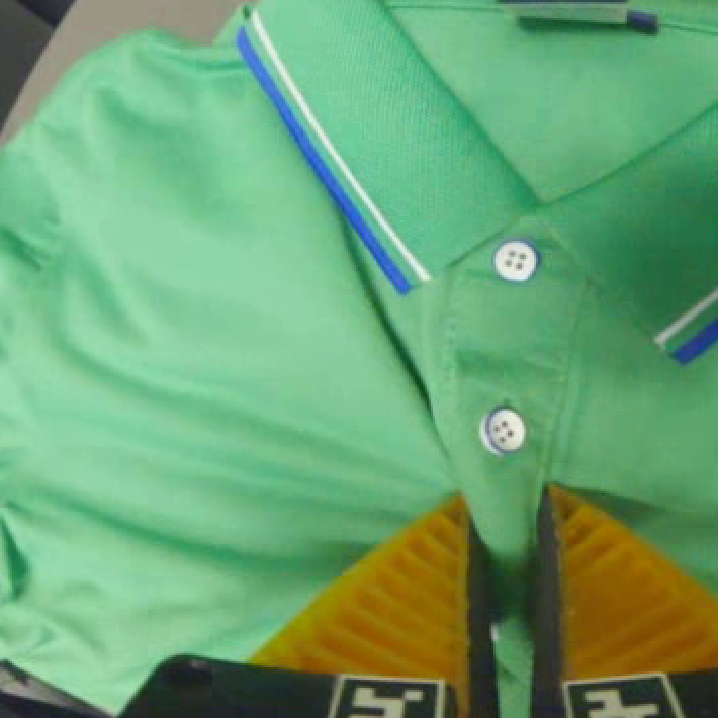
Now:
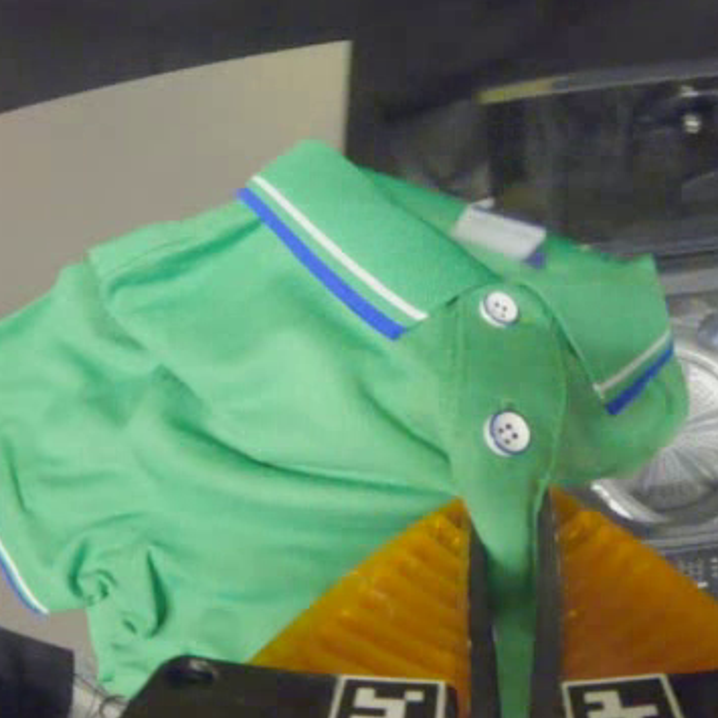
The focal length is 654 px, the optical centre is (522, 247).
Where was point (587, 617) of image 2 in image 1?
on the gripper
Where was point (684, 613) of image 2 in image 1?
on the gripper
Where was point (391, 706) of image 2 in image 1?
on the gripper
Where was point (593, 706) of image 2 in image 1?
on the gripper
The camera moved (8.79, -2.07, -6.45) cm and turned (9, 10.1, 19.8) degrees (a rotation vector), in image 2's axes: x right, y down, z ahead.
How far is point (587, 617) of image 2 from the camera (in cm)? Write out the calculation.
Match in image 1: it moves with the camera, so can't triangulate
Depth by eye ≈ 8.9 cm
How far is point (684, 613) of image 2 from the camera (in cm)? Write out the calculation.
Match in image 1: it moves with the camera, so can't triangulate
Depth by eye ≈ 8.8 cm
